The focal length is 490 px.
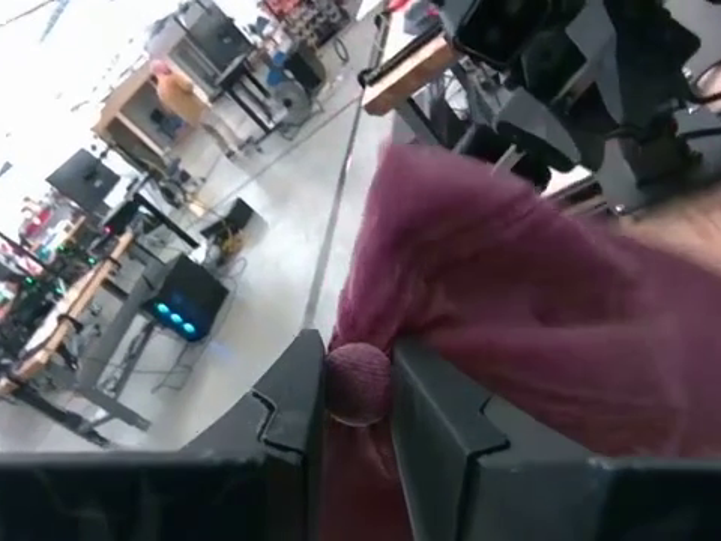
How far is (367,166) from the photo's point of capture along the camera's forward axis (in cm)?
351.0

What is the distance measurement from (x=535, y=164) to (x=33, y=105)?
187.75 inches

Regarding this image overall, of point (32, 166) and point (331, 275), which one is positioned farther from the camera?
point (32, 166)

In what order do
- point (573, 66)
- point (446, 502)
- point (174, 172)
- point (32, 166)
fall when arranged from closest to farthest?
1. point (446, 502)
2. point (573, 66)
3. point (32, 166)
4. point (174, 172)

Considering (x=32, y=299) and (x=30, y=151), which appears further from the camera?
(x=30, y=151)

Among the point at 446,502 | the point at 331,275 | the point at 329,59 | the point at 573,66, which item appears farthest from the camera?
the point at 329,59

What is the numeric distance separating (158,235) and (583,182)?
169.00 inches

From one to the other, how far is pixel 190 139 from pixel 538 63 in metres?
5.068

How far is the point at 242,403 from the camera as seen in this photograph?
0.226 ft

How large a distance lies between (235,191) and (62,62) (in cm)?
192.8

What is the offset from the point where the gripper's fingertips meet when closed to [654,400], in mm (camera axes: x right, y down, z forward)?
(71, 12, 14)

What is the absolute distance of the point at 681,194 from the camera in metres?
0.545

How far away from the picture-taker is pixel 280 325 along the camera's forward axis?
282.6 centimetres

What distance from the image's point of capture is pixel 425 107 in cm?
184.6

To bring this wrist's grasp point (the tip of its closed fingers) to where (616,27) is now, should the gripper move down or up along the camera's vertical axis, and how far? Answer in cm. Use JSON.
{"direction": "up", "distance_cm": 14.0}

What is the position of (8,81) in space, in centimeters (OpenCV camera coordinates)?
(-290.2, -155.5, 375.7)

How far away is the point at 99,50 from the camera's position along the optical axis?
4294mm

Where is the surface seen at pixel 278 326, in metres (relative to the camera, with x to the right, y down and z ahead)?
(-0.486, 0.331, 2.826)

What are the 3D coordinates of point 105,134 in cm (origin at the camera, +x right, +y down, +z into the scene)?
(-233.9, -124.8, 427.6)

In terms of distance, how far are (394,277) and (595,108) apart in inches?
10.00

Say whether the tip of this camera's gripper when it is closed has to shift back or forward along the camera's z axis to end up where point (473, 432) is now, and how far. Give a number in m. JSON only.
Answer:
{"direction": "back", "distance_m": 0.046}

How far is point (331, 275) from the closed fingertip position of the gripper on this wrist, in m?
2.705

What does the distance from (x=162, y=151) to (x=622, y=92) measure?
4958 mm

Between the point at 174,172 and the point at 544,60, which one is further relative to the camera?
the point at 174,172

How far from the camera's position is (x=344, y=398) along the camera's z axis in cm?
9.5

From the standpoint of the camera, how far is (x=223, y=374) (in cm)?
287.4

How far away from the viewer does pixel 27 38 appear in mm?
3873
